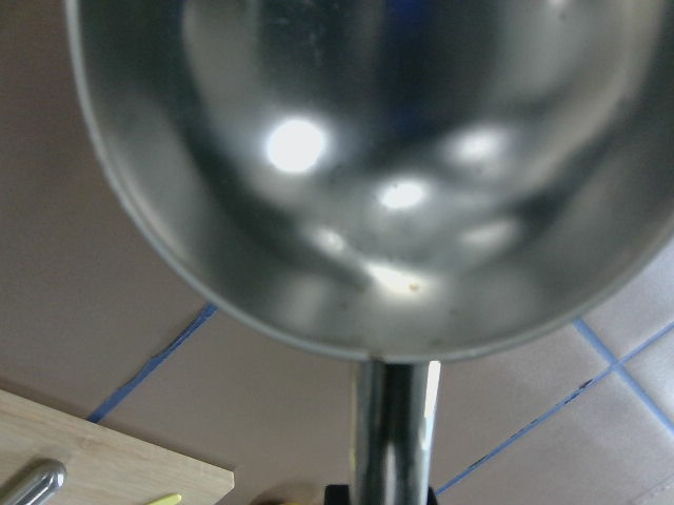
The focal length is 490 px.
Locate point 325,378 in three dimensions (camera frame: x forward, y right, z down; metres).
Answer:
(0.435, -0.011, 0.114)

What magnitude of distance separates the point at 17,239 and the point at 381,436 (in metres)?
0.28

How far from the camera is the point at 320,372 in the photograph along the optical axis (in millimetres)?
429

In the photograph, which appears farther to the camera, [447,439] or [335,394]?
[447,439]

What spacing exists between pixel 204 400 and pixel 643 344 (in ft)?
1.52

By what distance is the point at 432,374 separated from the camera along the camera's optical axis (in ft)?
0.48

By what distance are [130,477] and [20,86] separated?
0.33 meters

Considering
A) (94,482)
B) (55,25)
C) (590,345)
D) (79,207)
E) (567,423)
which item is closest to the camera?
(55,25)

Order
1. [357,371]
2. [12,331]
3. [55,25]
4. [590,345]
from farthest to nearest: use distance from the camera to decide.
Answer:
[590,345] → [12,331] → [55,25] → [357,371]

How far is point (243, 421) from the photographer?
1.440 ft

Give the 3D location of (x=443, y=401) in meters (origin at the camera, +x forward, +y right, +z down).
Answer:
(0.497, 0.108, 0.154)

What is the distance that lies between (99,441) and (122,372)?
6.4cm

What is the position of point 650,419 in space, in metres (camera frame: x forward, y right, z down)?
(0.630, 0.405, 0.219)

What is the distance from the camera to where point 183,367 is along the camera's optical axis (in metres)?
0.39

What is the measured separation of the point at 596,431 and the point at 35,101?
678mm

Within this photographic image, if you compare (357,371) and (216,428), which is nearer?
(357,371)

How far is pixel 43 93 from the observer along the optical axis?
10.12 inches

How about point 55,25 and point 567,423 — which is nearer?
point 55,25

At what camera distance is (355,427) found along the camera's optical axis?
5.05 inches

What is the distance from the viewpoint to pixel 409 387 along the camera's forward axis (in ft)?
0.43

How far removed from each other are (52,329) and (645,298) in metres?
0.53

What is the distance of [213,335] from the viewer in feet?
1.23

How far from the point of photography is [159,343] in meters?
0.37
